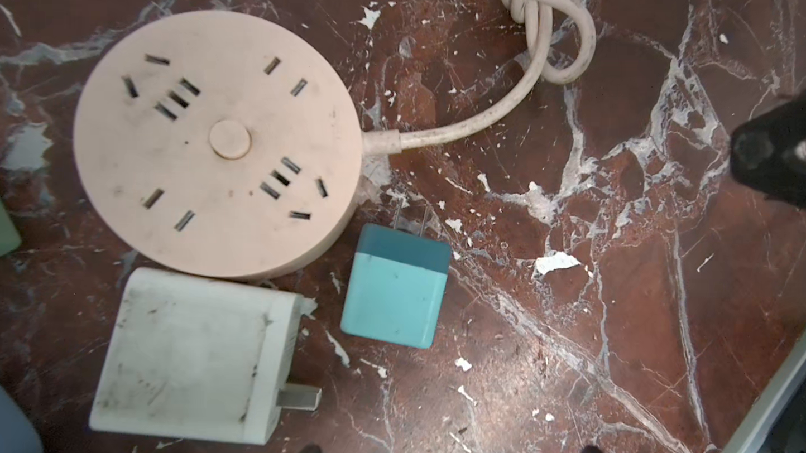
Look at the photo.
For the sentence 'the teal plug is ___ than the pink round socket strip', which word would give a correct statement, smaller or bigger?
smaller
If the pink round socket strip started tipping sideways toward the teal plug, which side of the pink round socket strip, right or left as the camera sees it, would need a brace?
right
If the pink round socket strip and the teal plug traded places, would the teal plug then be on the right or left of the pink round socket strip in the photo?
left
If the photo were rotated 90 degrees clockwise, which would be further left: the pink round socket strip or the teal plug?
the teal plug
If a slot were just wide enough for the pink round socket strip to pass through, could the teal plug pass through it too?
yes
